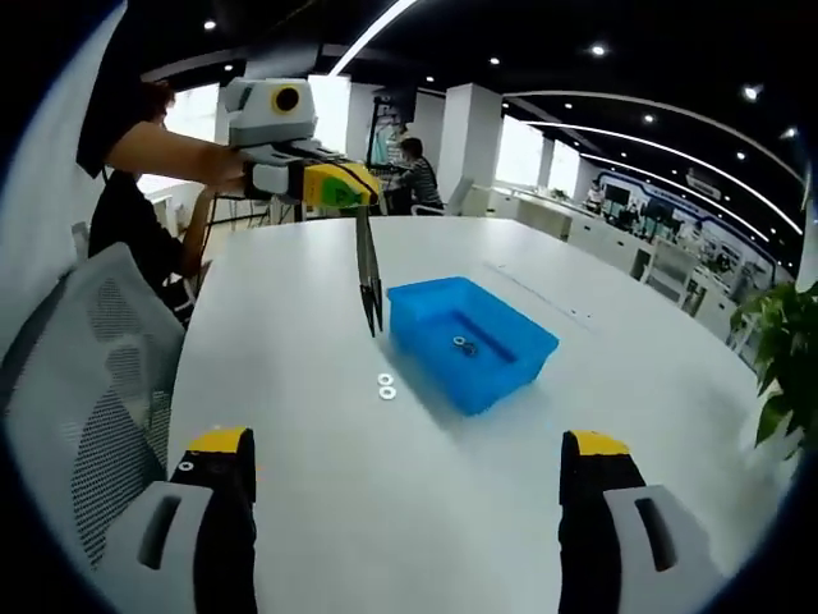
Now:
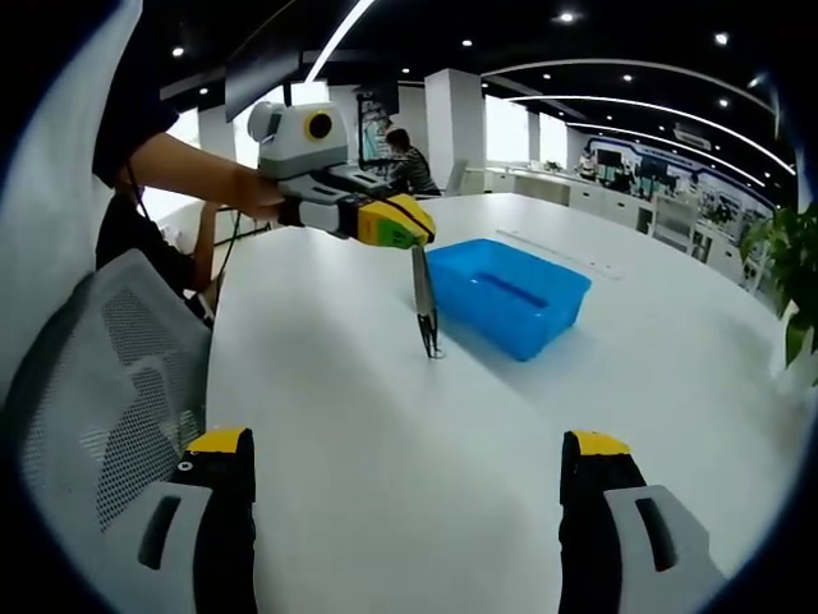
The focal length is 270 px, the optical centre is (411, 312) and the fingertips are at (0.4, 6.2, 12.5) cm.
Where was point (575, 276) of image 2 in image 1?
[543, 334]
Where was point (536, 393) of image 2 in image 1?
[480, 452]
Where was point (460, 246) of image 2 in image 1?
[436, 282]
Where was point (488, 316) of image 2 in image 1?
[446, 364]
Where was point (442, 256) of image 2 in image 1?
[413, 292]
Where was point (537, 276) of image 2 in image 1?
[506, 327]
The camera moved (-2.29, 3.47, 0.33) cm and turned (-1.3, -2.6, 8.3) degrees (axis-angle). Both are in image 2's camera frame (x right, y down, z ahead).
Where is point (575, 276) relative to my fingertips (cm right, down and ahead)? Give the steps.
Same point in image 1: (543, 334)
Lens distortion: too large to triangulate
Estimated depth ≈ 25.6 cm
Right of the camera ≈ 18.1 cm
Down from the camera ≈ -3.9 cm
From the fingertips = (right, down, depth) − fingertips = (18.1, -3.9, 25.6) − (0.4, 6.2, 12.5) = (17.7, -10.1, 13.1) cm
Would closing now pinch that exact spot? no
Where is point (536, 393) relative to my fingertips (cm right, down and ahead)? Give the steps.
Same point in image 1: (480, 452)
Lens distortion: too large to triangulate
Estimated depth ≈ 19.3 cm
Right of the camera ≈ 10.0 cm
Down from the camera ≈ 6.5 cm
From the fingertips = (right, down, depth) − fingertips = (10.0, 6.5, 19.3) − (0.4, 6.2, 12.5) = (9.6, 0.3, 6.8) cm
Would closing now pinch that exact spot? no
